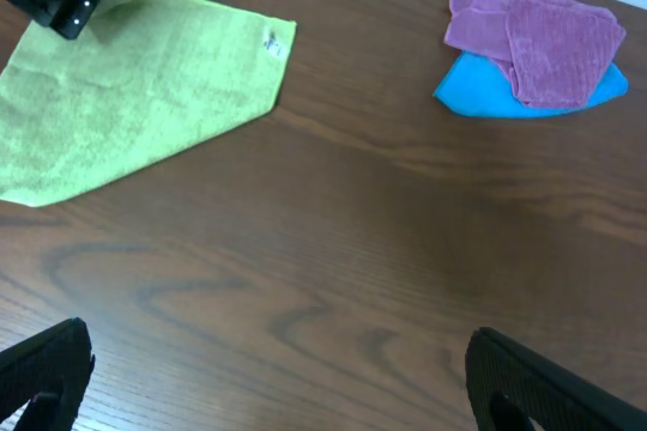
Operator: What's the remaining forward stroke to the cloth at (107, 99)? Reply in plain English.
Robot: Projected onto the approach axis, the distance from the fingertips to the cloth at (107, 99) comes to 37.5 cm.
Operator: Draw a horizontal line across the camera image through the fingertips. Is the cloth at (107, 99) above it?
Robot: Yes.
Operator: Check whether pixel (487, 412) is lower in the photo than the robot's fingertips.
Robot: Yes.
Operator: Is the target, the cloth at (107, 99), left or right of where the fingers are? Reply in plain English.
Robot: For alignment with the cloth at (107, 99), the direction of travel is left.
